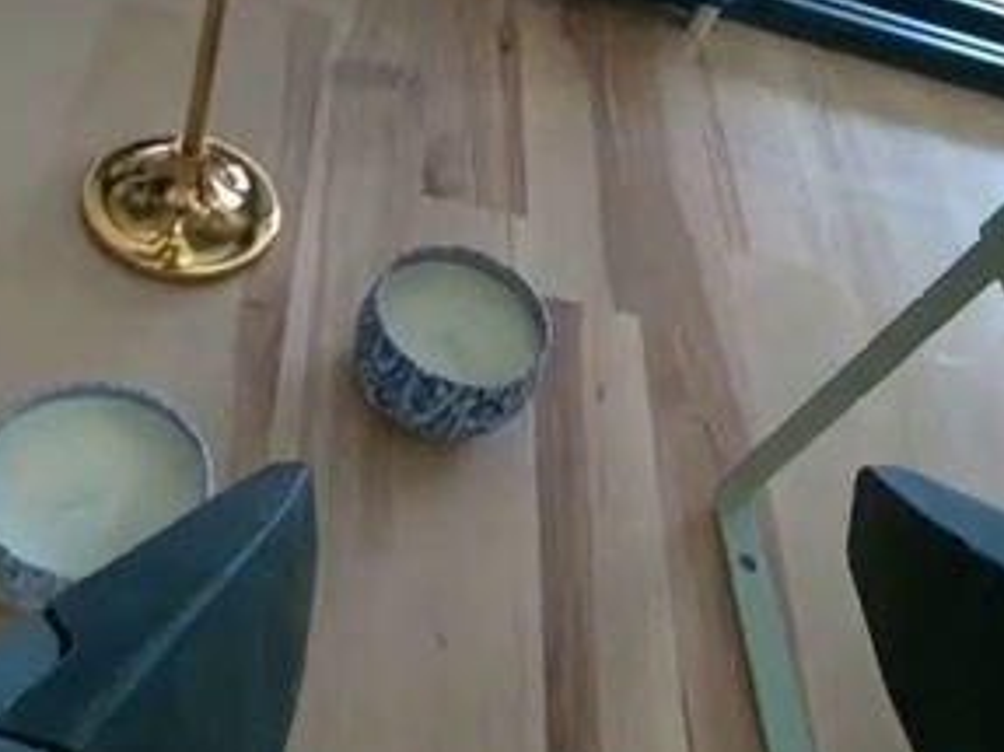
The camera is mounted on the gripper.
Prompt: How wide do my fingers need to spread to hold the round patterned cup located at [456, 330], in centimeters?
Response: 5.8 cm

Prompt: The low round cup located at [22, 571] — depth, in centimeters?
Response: 26.9 cm

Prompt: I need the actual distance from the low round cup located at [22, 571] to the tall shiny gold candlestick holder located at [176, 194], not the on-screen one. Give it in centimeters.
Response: 15.1 cm

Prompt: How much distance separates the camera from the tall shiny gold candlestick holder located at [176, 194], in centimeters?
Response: 38.1 cm

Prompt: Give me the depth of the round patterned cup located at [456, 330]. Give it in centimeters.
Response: 36.1 cm

